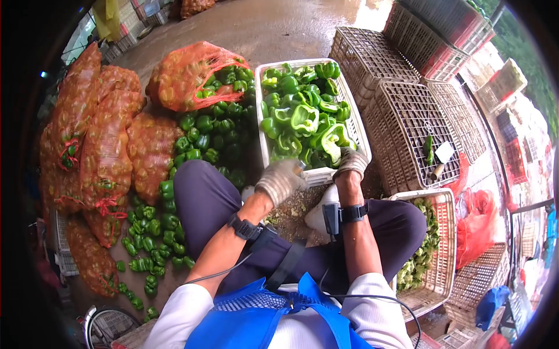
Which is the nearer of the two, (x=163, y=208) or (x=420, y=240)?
(x=420, y=240)

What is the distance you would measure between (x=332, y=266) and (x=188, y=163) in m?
0.401

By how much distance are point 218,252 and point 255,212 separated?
110mm

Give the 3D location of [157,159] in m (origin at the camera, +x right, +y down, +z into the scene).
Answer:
(-0.641, -0.095, 0.651)

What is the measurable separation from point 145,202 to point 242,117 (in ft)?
2.149

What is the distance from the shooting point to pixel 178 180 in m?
0.322

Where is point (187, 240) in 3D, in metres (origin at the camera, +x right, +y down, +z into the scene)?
(-0.238, 0.133, 0.329)

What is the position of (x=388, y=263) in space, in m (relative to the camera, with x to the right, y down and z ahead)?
(0.201, 0.181, 0.320)

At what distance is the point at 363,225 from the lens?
1.156 ft

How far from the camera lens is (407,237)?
0.307 meters

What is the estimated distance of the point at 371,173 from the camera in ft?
2.751

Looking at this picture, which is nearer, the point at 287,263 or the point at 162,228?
the point at 287,263

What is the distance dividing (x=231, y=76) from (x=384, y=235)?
91.9 centimetres

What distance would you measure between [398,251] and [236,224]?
33.9 cm

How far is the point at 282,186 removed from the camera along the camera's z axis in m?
0.339

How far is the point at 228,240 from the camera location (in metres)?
0.312

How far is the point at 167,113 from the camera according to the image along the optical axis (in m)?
0.730

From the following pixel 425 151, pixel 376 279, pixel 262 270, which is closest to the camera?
pixel 376 279

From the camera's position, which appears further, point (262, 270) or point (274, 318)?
point (262, 270)

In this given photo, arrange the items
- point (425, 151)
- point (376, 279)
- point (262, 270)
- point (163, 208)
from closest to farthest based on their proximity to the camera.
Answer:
point (376, 279) < point (262, 270) < point (425, 151) < point (163, 208)

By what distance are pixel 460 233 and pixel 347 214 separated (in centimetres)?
96.8

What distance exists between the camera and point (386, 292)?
25.7 cm

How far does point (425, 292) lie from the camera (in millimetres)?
571
